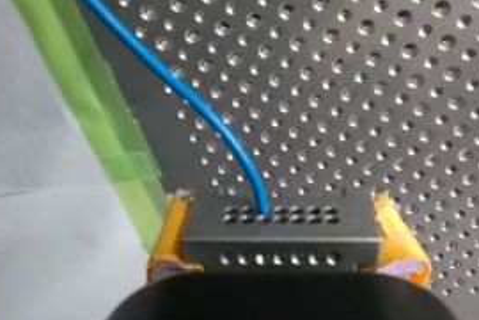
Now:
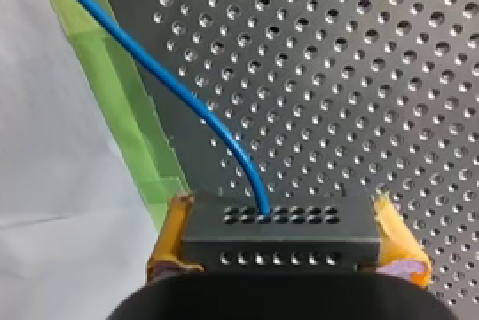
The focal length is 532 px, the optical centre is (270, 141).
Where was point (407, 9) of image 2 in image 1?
out of view
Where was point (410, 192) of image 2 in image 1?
[403, 174]
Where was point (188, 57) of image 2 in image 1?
[147, 16]
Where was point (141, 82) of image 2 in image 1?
[94, 45]
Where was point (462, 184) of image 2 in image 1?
[461, 165]
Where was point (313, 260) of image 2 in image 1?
moved
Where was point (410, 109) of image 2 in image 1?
[404, 80]
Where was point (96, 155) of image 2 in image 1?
[52, 126]
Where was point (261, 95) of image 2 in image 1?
[232, 61]
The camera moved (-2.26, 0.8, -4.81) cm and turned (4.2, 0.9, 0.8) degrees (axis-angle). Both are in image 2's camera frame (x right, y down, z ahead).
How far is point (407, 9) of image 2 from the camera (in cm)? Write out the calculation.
Match in image 1: out of view, so can't triangulate
Depth by eye ≈ 32.9 cm
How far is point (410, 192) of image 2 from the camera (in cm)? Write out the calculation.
Match in image 1: (403, 174)
Lens distortion: small
Corrected for the turn = (403, 174) rotated by (-4.2, -0.9, -0.8) degrees = (396, 211)
Shift in y = 211 - 192 = 19 px
Pixels from centre = 211 - 141 = 70 px
Depth = (focal length * move down - pixels from centre * move ahead) / shift = (532 * 0.8 - 70 * (-4.81)) / 19 = (425.6 - (-336.7)) / 19 = 762.3 / 19 = 40.1 cm
